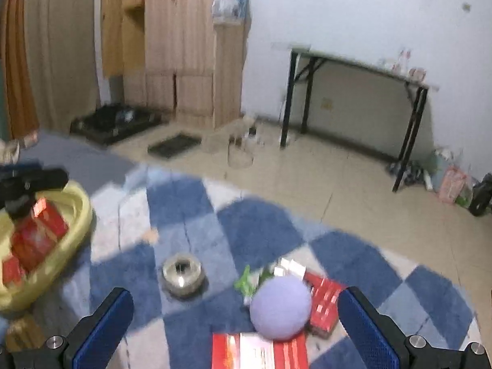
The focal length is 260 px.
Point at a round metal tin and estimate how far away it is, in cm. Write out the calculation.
Pixel: (183, 274)
Opposite edges: (172, 256), (192, 295)
Span in the image = √((192 − 172)² + (295 − 256)²) = 44 px
Physical span ≈ 5.0 cm
Depth = focal length × physical span ÷ span in the image = 260 × 5.0 ÷ 44 = 29.5 cm
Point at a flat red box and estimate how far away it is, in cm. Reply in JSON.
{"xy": [260, 361], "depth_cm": 20.1}
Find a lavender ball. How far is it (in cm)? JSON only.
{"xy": [281, 308], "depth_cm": 21.3}
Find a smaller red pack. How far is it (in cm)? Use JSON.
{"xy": [326, 301], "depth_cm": 23.7}
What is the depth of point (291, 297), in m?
0.22
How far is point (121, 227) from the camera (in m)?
0.39
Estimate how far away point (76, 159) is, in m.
0.63
